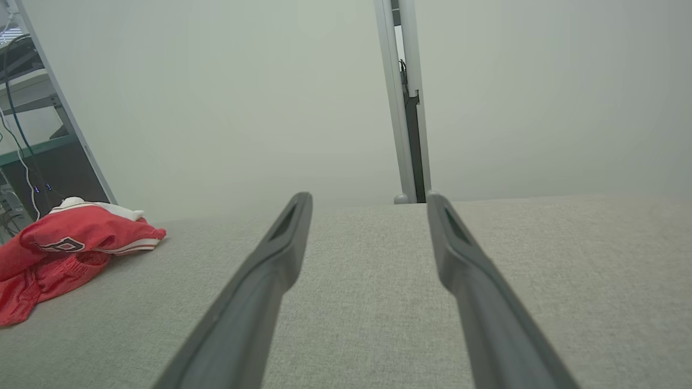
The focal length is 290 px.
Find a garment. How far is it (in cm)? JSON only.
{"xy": [63, 244], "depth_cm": 38.1}
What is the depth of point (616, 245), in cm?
29.4
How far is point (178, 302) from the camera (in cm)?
32.5
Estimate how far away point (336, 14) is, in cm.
63.6
